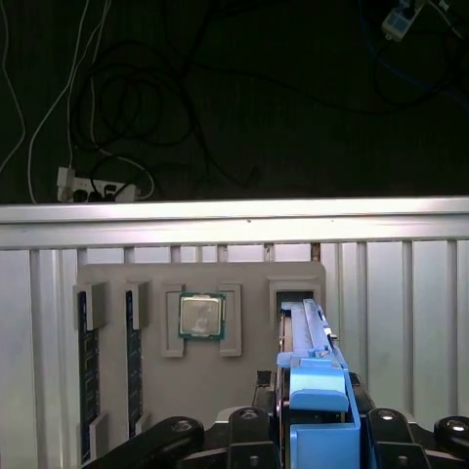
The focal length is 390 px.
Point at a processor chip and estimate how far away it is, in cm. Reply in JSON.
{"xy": [200, 316], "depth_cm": 31.1}
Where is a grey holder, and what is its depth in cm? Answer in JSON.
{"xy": [249, 282], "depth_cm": 32.1}
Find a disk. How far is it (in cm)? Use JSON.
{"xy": [308, 331], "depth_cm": 18.6}
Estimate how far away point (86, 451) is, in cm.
30.0
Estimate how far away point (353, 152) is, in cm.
116.8
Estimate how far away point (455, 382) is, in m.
0.339
